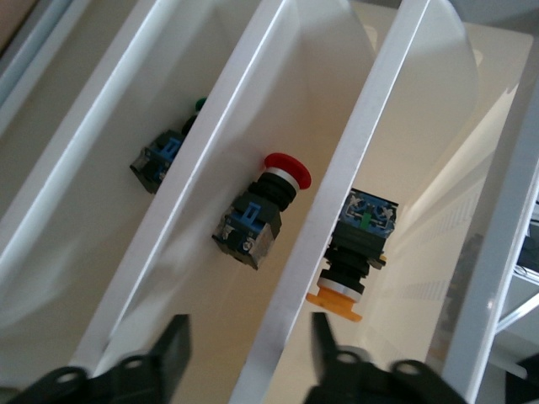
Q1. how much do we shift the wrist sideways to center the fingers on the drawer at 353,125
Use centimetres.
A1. Approximately 4.6 cm right.

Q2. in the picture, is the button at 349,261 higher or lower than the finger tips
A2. In the picture, the button at 349,261 appears higher than the finger tips.

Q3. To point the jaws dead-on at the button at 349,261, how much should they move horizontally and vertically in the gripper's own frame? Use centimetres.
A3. Shift 6.1 cm right and 2.1 cm up.

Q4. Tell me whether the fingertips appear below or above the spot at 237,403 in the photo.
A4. The fingertips appear above the spot at 237,403 in the photo.

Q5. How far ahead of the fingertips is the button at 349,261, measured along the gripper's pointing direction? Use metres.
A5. Roughly 0.052 m ahead of the tips.

